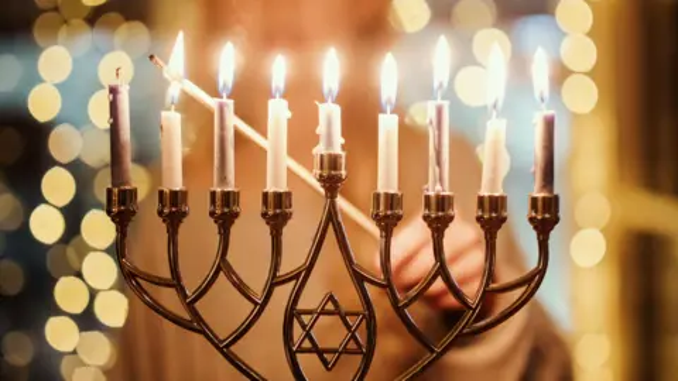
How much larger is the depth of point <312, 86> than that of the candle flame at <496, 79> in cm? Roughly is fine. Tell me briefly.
About 14 cm.
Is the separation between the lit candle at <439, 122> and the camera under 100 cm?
yes
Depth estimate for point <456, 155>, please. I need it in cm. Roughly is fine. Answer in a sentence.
It's 74 cm away.
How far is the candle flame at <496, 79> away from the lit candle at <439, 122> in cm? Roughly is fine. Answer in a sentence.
I'd say 4 cm.
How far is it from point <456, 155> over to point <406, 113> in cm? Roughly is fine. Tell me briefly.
4 cm
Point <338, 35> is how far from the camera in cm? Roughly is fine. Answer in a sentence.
Point <338, 35> sits about 75 cm away.
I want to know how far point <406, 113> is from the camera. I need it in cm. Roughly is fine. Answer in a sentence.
The camera is 74 cm from point <406, 113>.
